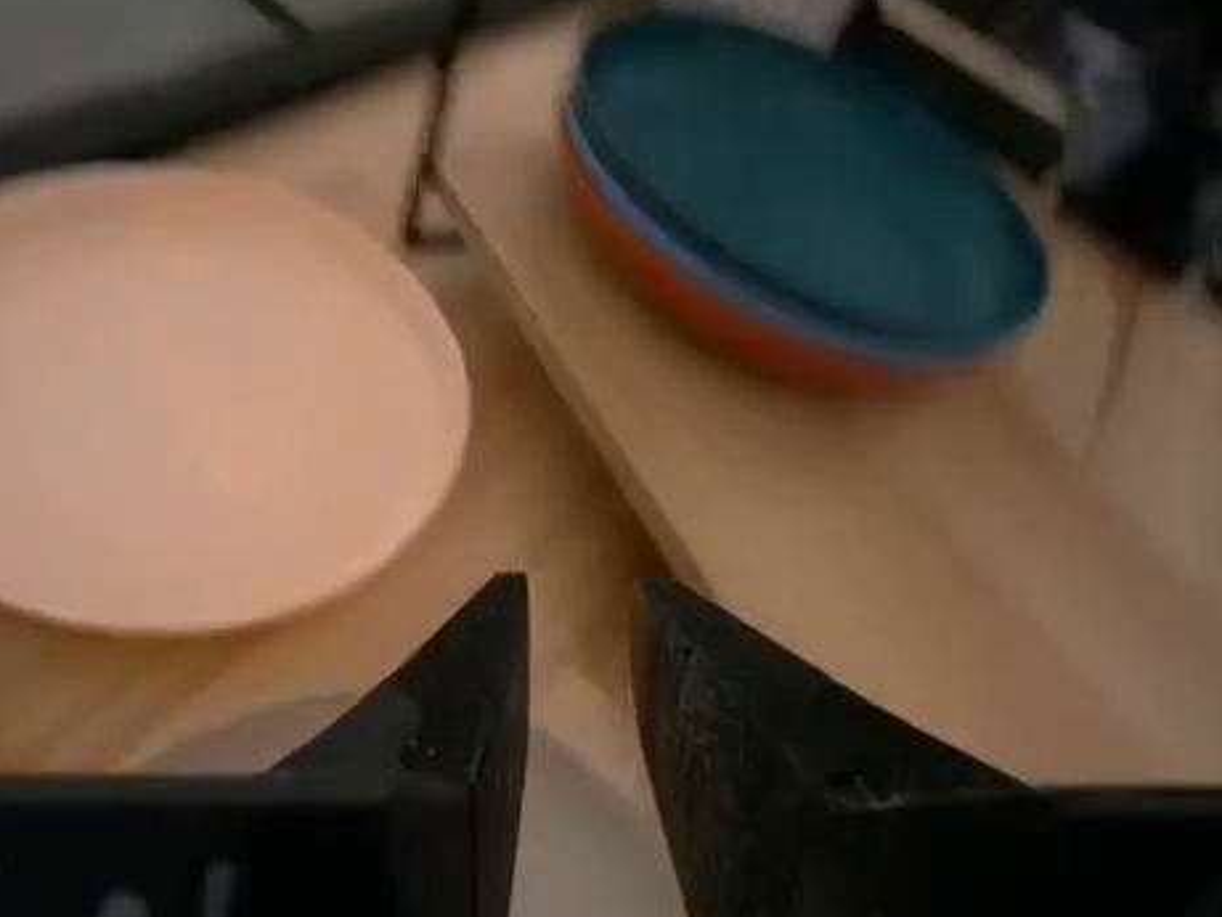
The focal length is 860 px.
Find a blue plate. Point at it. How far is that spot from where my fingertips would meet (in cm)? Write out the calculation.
Where the fingertips would meet: pixel (592, 618), depth ≈ 11.0 cm
Blue plate: pixel (799, 170), depth ≈ 37.1 cm
Ahead = object depth - fingertip depth = 37.1 - 11.0 = 26.1 cm
Right of the fingertips ≈ 11.4 cm
Down from the fingertips ≈ -14.8 cm
Distance = sqrt(ahead^2 + right^2 + down^2) = sqrt(26.1^2 + 11.4^2 + (-14.8)^2) = 32.1 cm
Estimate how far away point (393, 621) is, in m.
0.272
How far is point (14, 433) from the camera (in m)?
0.266
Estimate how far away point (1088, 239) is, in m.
0.564
